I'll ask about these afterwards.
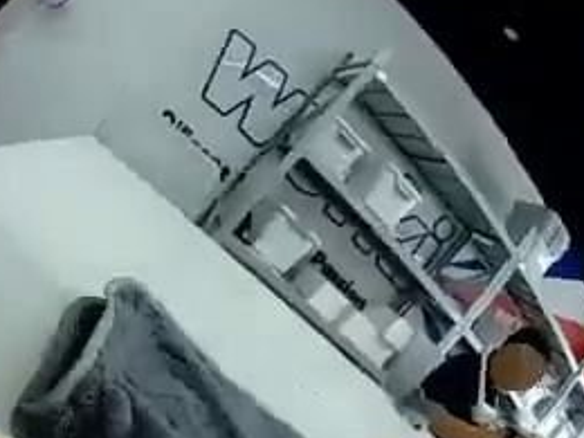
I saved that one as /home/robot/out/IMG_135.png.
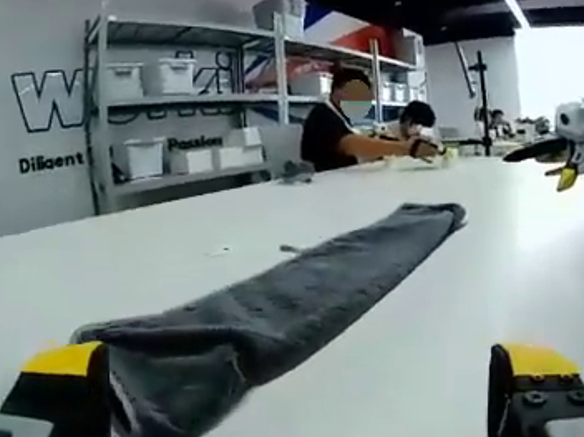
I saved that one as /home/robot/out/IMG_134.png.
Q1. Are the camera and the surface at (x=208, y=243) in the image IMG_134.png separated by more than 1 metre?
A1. No

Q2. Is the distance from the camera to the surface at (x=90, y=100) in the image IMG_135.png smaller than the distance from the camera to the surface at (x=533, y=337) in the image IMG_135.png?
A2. No

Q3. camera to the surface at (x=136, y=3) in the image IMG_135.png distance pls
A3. The camera sees the surface at (x=136, y=3) in the image IMG_135.png at a depth of 2.36 metres.

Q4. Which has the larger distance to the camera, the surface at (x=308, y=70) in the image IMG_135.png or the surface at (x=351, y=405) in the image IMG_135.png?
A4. Depth comparison of the surface at (x=308, y=70) in the image IMG_135.png and the surface at (x=351, y=405) in the image IMG_135.png: the farther is the surface at (x=308, y=70) in the image IMG_135.png.

